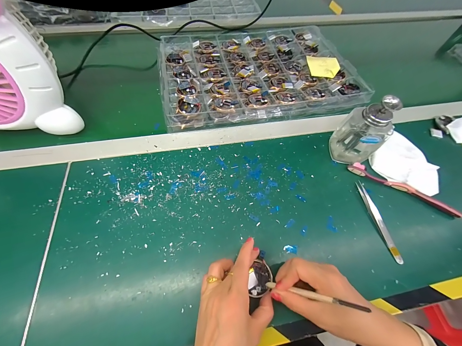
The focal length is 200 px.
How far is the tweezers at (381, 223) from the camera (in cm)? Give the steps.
Edges: (358, 180), (400, 264)
Physical size across the view ≈ 14.7 cm
Size in the image = √((400 - 358)² + (264 - 180)²) = 94 px
Distance from the camera = focal length × physical size / size in the image = 200 × 14.7 / 94 = 31.3 cm
